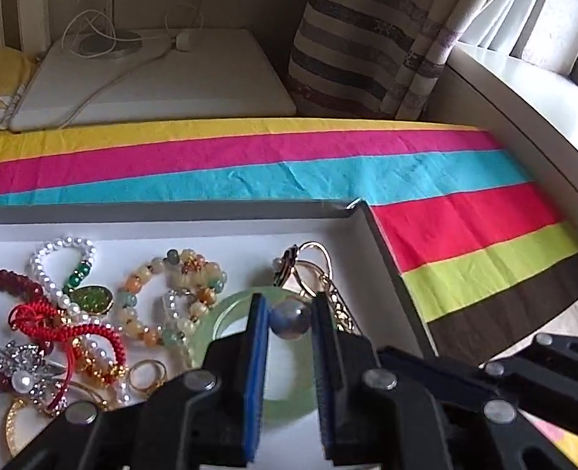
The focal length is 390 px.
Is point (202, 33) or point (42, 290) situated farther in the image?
point (202, 33)

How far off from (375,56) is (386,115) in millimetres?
167

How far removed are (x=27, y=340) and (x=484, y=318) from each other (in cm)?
30.3

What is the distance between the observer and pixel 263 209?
255 mm

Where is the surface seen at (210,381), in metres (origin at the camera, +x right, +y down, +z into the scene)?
(-0.017, 0.033, 0.082)

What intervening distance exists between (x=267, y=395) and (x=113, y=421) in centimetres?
13.4

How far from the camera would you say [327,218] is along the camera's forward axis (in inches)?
10.71

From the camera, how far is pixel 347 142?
1.231ft

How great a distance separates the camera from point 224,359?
9.3cm

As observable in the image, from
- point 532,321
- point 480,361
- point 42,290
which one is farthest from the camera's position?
point 532,321

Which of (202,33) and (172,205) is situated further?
(202,33)

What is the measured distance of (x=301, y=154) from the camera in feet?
1.14

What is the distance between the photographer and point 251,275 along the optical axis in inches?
9.68

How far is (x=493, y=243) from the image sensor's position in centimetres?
31.9

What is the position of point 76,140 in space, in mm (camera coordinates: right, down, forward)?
(-188, -81, 301)

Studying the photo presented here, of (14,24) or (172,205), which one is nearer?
(172,205)

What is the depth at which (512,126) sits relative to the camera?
1.480 feet

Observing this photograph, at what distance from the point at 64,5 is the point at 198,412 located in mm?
1005

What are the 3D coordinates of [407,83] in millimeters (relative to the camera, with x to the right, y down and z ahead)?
(185, -233, 554)

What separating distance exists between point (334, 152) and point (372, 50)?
443 mm

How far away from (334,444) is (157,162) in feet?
0.92

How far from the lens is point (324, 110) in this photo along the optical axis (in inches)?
29.61

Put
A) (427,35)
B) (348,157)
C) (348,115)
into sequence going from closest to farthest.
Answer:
(348,157)
(427,35)
(348,115)
